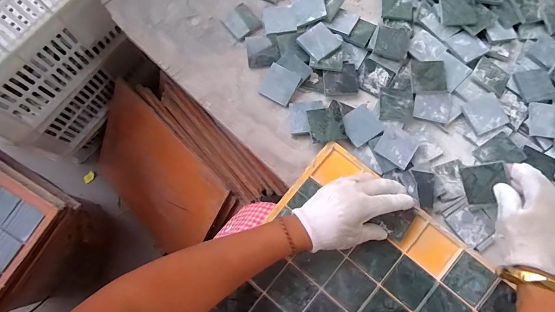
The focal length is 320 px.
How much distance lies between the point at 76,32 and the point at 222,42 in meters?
0.296

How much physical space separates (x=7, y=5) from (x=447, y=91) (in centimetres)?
67.3

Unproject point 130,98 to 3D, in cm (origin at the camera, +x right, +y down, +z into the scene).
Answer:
(-30.9, -12.0, 66.3)

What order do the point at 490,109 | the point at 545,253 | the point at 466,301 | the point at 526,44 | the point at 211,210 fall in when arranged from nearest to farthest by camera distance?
the point at 545,253
the point at 466,301
the point at 490,109
the point at 526,44
the point at 211,210

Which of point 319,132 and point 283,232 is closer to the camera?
point 283,232

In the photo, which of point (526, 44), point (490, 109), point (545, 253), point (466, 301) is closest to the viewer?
point (545, 253)

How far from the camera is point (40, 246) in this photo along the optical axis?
48.2 centimetres

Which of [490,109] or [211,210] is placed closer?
[490,109]

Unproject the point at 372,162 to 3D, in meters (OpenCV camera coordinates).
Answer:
(0.132, 0.009, 0.444)

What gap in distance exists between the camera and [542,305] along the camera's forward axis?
0.937ft

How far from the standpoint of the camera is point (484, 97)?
45.7 centimetres

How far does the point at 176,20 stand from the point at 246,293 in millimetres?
419

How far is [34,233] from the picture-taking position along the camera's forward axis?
1.529ft

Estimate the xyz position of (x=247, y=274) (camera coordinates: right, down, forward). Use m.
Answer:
(-0.034, 0.133, 0.353)

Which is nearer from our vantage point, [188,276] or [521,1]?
[188,276]

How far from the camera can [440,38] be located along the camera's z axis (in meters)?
0.491

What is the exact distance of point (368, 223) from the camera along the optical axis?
39.5 centimetres

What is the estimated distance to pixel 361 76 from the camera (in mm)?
481

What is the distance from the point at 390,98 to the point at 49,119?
0.651 metres

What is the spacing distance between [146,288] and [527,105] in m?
0.545

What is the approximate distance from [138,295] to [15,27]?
49.2cm

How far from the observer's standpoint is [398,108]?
1.513ft

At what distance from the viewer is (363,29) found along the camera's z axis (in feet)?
1.632
